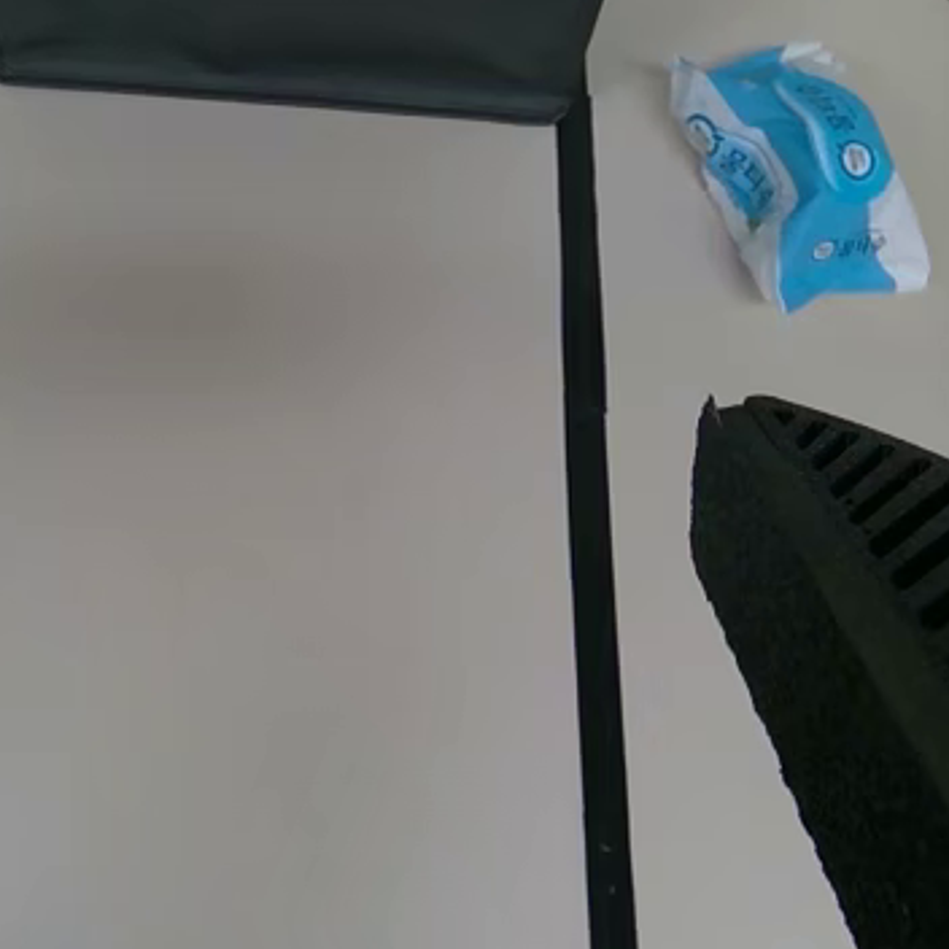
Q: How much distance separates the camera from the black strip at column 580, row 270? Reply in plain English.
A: About 20.1 inches.
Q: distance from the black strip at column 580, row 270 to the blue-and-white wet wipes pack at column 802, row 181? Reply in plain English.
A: Around 4.2 inches, point to point.
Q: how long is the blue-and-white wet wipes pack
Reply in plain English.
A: Estimated 5.0 inches.
